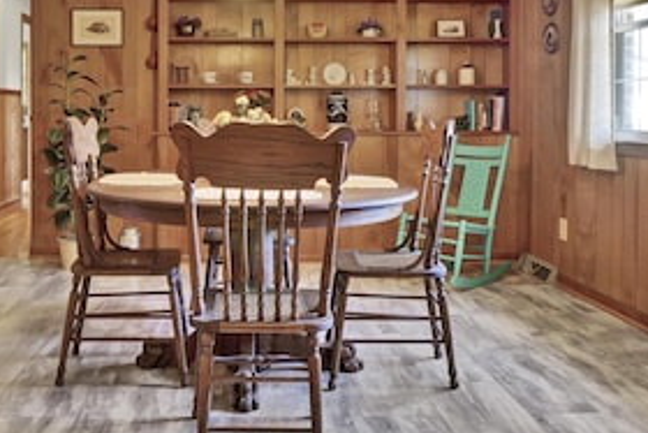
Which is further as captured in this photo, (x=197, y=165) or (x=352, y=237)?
(x=352, y=237)

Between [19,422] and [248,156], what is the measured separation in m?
1.30

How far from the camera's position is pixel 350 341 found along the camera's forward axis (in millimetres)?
3357

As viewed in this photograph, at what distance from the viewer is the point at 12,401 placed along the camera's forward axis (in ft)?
9.11

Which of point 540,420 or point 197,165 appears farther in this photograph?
point 540,420

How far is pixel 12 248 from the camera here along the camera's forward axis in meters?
5.70

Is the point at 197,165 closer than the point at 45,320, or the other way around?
the point at 197,165

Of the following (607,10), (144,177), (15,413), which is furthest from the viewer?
(607,10)

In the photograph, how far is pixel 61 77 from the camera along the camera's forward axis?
5291 mm

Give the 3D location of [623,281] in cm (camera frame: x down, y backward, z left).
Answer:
(32, -425, -157)

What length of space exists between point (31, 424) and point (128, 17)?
3.46 m

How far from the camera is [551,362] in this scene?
11.3ft

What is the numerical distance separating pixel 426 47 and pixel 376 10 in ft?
1.57

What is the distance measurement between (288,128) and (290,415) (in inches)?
44.8

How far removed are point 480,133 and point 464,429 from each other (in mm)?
3162

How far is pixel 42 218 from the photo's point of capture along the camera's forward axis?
5380 mm

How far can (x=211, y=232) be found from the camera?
3.78m

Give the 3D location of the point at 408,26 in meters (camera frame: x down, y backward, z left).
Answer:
(-1.44, -5.62, -0.63)

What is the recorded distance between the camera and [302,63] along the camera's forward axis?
5.61 meters

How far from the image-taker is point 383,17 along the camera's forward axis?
5.57 m

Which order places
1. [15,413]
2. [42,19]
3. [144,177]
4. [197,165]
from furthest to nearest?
[42,19] > [144,177] > [15,413] > [197,165]

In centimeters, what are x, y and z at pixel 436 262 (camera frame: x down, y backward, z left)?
(17, -304, -43)

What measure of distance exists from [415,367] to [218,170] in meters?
1.56
